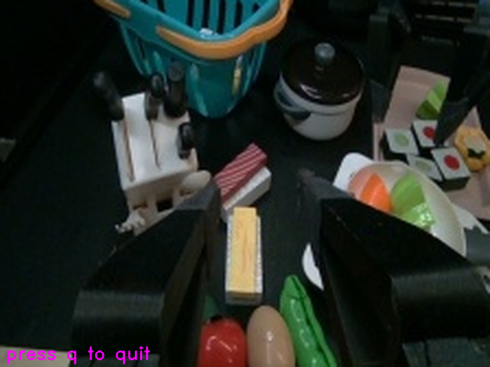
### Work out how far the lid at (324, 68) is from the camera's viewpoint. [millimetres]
Looks like 480 mm.

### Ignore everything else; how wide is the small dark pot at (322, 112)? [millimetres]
109 mm, roughly.

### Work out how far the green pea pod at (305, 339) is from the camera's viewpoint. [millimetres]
I'd say 307 mm.

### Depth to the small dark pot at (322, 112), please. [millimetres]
The depth is 469 mm.

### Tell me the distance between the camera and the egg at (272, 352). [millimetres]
That's 292 mm.

